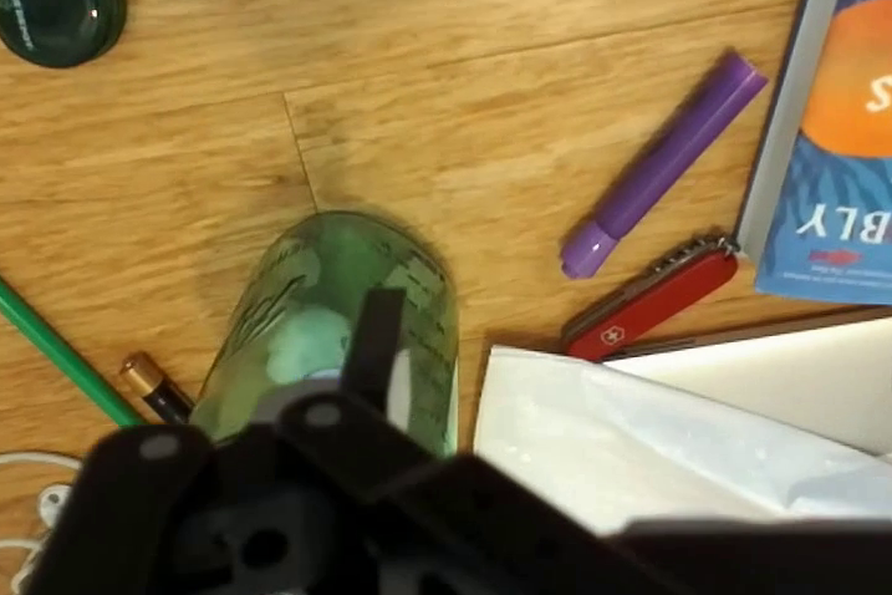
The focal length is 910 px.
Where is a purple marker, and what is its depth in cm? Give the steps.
Location: (733, 82)
Endpoints: (564, 270), (749, 64)
Size in the image = sqrt((749 - 564)^2 + (270 - 64)^2) = 277 px
True size ≈ 11.7 cm
Distance = focal length * true size / size in the image = 910 * 11.7 / 277 = 38.4 cm
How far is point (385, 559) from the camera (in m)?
0.10
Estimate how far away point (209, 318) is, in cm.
43.3
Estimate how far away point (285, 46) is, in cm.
37.5
